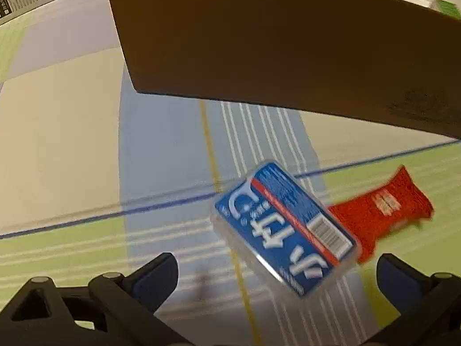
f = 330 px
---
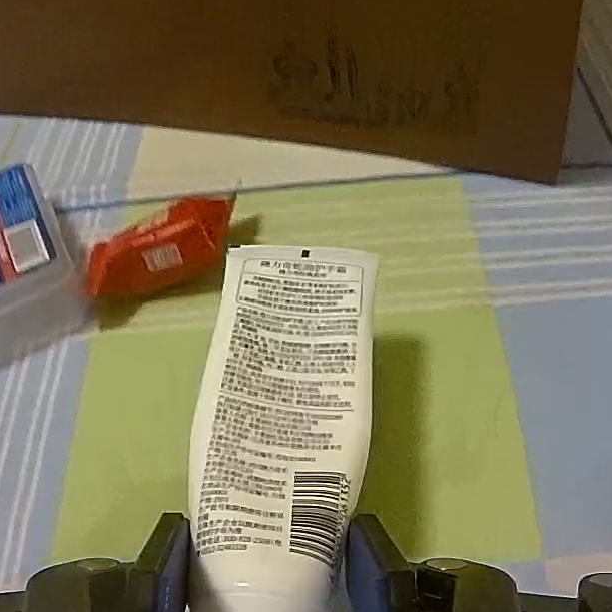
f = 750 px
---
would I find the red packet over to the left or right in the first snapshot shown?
right
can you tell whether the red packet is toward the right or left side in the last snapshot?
left
